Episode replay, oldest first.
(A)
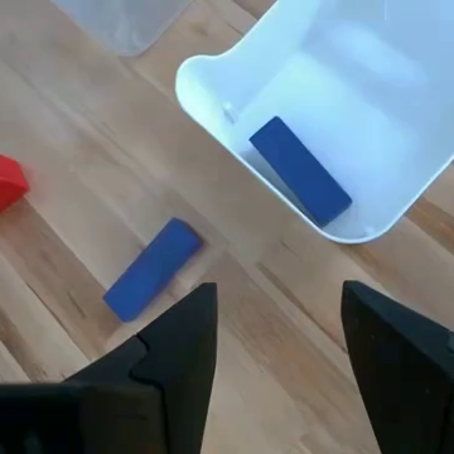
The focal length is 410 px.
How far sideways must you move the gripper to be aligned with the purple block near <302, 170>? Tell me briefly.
Around 2.5 centimeters right.
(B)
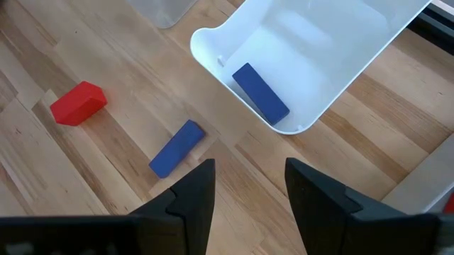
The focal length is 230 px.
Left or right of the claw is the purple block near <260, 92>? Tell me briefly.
Right!
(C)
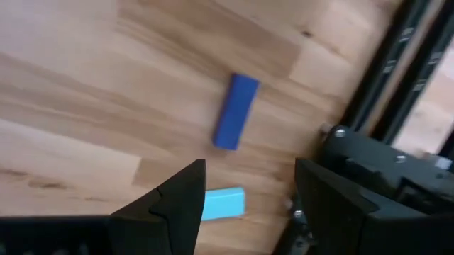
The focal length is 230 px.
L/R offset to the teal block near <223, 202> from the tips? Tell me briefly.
Maybe 1.9 centimeters left.
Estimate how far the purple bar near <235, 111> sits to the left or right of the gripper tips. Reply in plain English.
0.6 centimeters left to line up with the purple bar near <235, 111>.
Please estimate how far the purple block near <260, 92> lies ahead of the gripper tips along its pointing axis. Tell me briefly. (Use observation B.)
Around 16.2 centimeters forward.
